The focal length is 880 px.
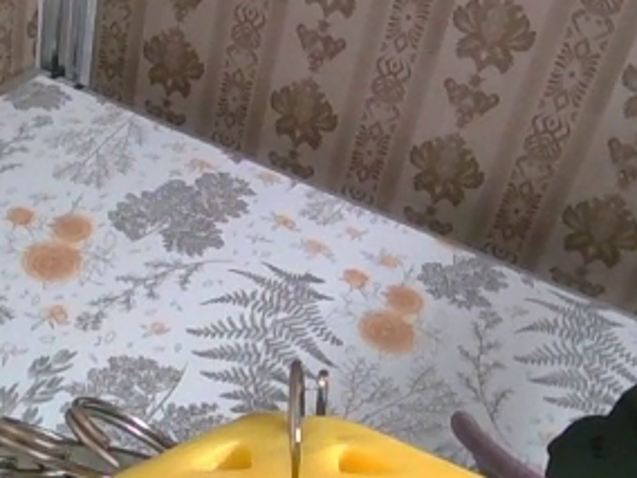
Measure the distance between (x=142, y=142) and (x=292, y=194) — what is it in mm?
139

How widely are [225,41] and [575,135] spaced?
0.32 metres

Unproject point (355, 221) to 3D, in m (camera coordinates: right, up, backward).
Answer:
(0.030, 0.016, -0.726)

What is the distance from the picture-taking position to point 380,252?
69.9cm

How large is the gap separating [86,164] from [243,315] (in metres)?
0.20

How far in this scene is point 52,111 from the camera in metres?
0.76

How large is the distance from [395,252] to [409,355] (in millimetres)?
116

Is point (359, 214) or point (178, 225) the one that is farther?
point (359, 214)

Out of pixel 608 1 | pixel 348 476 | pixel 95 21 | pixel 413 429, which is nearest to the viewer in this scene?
pixel 348 476

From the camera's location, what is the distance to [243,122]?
2.750ft

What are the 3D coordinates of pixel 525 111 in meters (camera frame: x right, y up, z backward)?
(0.172, 0.107, -0.728)

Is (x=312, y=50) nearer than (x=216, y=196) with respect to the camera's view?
No

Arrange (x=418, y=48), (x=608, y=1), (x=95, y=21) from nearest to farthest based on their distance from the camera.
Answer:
(x=608, y=1)
(x=418, y=48)
(x=95, y=21)

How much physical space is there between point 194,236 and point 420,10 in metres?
0.27

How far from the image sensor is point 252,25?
78.4 cm

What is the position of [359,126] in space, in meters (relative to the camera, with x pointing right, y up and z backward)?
(0.037, 0.103, -0.794)

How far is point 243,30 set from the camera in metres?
0.79

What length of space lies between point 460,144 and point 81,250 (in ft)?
1.11

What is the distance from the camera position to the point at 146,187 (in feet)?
2.29

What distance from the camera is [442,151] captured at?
0.78 m

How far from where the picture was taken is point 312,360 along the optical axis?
58.7 centimetres

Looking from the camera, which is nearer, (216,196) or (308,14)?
(216,196)

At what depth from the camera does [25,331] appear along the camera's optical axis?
21.63 inches
